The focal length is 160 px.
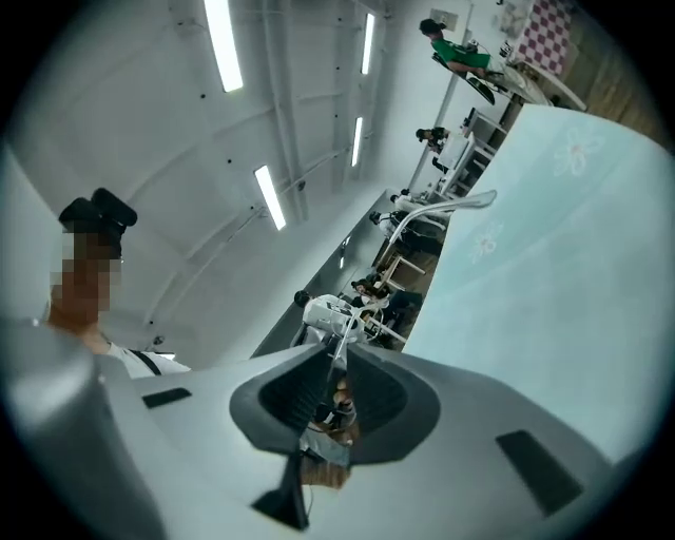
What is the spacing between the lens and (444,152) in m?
1.486

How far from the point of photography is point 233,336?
2790mm

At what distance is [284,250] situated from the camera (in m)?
3.579

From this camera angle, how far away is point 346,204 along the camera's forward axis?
14.031ft

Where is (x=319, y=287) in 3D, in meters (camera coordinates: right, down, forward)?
(-0.523, 0.579, 4.774)

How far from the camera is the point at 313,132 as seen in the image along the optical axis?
2.678 metres

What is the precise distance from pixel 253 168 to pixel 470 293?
3.246m

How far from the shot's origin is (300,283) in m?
3.389

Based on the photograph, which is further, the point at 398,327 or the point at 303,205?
the point at 303,205

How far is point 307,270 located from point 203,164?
2730 millimetres

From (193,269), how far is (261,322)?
1649 millimetres

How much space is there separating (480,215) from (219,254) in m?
3.505

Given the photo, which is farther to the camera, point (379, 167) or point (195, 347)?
point (379, 167)

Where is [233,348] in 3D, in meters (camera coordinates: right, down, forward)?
(-2.078, 1.628, 2.715)

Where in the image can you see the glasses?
(341, 340)

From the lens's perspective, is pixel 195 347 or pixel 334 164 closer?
pixel 195 347

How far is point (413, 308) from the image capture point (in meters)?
2.646

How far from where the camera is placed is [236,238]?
280.9 centimetres
